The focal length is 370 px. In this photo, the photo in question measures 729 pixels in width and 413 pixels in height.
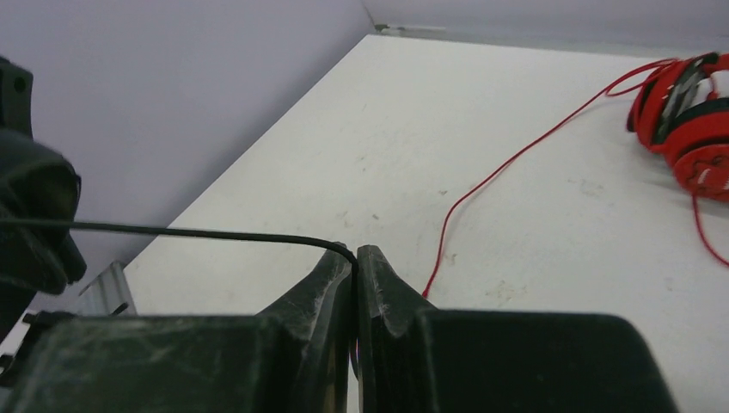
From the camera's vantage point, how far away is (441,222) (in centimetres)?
44.1

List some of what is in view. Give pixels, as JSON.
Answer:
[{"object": "thin black cable", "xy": [215, 232]}]

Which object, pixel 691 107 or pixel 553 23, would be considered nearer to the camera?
pixel 691 107

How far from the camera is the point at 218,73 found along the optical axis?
710 mm

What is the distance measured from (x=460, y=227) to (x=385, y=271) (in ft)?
1.091

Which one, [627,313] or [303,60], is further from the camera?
[303,60]

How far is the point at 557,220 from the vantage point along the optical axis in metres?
0.378

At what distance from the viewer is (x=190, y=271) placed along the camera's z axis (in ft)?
1.976

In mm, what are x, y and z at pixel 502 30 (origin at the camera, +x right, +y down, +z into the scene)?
(233, -291, 614)

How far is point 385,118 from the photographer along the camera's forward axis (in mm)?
618

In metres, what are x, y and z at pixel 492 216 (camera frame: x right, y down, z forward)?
(0.145, 0.012, 0.416)

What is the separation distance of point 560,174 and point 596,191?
4.2cm

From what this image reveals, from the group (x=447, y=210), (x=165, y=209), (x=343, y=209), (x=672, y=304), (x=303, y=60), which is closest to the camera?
(x=672, y=304)

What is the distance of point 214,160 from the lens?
0.769 meters

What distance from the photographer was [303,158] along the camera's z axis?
653 millimetres

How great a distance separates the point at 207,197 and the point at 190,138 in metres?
0.120

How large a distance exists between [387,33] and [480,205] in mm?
558

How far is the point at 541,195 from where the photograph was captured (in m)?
0.404
